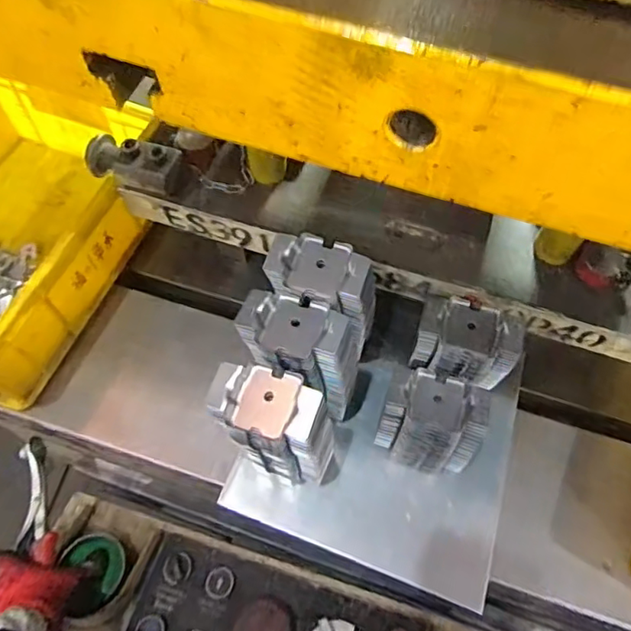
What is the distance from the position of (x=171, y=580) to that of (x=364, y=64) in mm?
621

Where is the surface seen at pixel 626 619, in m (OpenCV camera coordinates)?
(0.287, 0.270, 0.546)

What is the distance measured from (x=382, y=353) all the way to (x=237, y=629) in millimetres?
324

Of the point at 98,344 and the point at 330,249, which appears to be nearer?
the point at 330,249

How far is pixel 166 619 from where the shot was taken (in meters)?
0.66

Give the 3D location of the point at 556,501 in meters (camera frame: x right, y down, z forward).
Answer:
(0.246, 0.180, 0.591)

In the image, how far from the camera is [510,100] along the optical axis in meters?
0.21

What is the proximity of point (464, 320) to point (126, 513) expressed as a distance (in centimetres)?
46.9

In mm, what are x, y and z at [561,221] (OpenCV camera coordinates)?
(121, -48, 264)

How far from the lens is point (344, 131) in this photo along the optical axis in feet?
0.85

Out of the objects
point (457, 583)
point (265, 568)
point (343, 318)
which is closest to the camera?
point (343, 318)

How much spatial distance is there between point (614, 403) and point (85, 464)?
71.2 cm

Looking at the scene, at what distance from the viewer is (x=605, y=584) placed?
556 mm

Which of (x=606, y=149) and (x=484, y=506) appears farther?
(x=484, y=506)

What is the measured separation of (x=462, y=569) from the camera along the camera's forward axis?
56.8 centimetres

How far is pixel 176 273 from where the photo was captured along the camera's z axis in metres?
0.71

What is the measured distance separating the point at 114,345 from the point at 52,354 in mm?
63

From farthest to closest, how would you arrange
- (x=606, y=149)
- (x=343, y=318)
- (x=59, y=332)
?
1. (x=59, y=332)
2. (x=343, y=318)
3. (x=606, y=149)

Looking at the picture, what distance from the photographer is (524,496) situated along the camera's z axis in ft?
1.93

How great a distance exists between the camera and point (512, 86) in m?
0.21

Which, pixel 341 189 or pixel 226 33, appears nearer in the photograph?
pixel 226 33

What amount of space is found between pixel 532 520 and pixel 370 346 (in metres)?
0.24

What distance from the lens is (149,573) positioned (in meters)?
0.69
